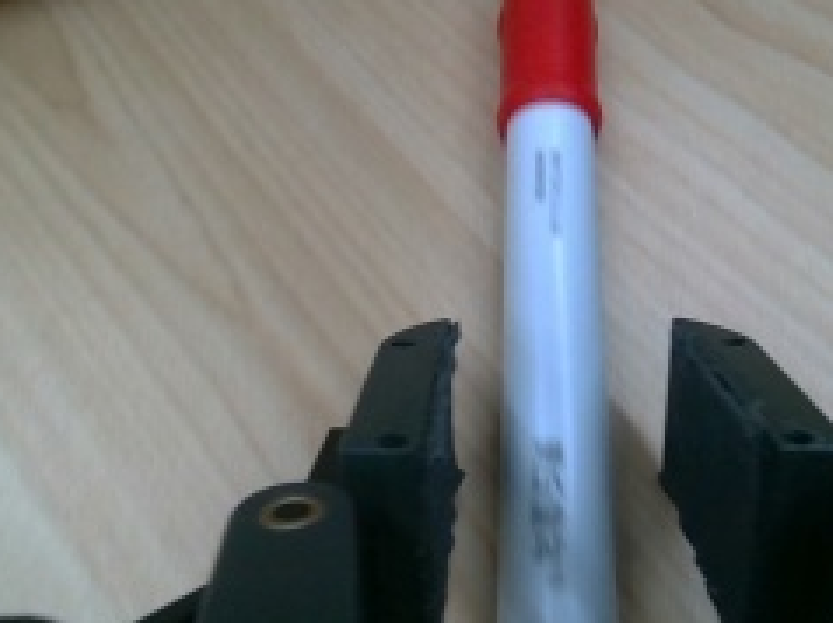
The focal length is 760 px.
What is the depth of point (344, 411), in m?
0.115
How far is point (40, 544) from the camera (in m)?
0.104
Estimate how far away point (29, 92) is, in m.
0.134
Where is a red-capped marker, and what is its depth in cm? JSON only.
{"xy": [551, 344], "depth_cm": 9.1}
